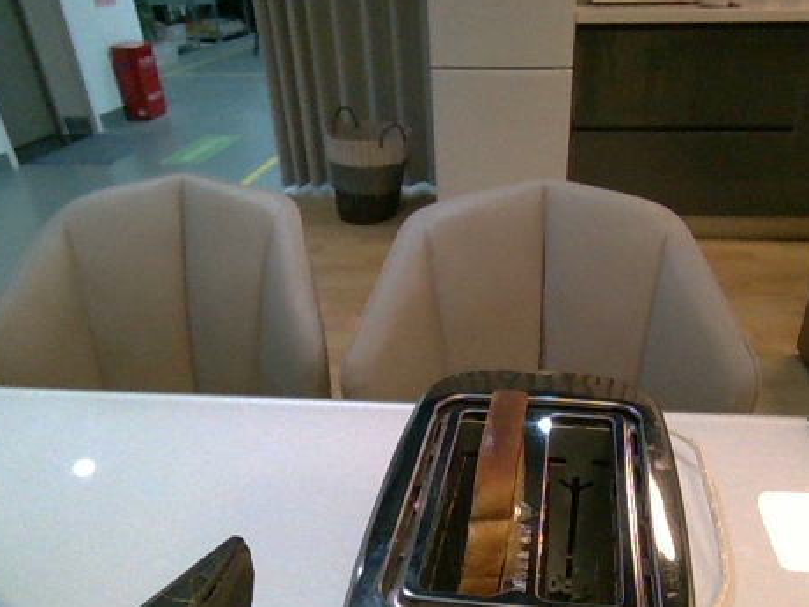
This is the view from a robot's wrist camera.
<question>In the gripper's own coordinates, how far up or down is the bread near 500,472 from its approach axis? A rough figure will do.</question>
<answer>Down 12 centimeters.</answer>
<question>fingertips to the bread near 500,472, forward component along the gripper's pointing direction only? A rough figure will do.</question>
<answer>Roughly 19 centimeters.</answer>
